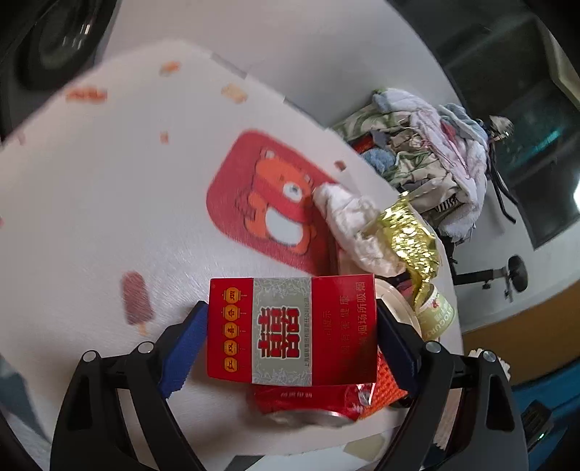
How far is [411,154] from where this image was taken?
80.0 cm

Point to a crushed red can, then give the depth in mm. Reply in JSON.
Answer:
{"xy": [308, 402], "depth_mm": 115}

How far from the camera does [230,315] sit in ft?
0.345

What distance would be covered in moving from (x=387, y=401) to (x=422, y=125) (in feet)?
3.408

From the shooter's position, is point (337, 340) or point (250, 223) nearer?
point (337, 340)

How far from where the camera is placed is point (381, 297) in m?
0.211

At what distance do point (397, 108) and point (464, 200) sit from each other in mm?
530

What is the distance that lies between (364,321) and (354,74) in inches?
45.14

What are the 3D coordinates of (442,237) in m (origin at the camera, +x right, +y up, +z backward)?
(0.805, 0.014, -0.962)

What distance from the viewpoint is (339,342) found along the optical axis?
0.095 metres

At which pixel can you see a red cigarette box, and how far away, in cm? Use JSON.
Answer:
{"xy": [290, 330], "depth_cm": 9.9}

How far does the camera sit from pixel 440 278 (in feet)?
1.634

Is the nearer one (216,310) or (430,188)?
(216,310)

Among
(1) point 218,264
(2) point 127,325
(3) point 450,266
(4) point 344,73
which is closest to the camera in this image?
(2) point 127,325

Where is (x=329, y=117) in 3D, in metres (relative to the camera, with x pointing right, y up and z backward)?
(0.221, 0.667, -1.062)

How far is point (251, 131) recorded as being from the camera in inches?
10.93

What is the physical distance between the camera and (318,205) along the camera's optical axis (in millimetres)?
253

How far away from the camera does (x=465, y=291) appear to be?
1096 millimetres

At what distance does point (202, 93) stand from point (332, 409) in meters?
0.381
